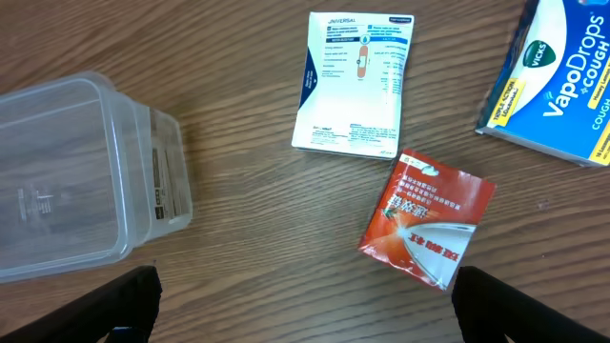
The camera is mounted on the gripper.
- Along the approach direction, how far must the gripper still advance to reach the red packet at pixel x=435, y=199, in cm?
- 12.8 cm
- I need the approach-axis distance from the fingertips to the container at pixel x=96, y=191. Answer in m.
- 0.214 m
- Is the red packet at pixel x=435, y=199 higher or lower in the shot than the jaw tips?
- higher
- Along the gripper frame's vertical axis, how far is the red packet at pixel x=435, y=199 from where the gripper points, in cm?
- 4.3 cm down
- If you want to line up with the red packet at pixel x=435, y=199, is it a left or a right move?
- right
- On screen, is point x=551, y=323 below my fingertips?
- yes
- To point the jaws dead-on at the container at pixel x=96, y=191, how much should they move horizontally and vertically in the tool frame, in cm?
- 22.0 cm left / 8.6 cm down
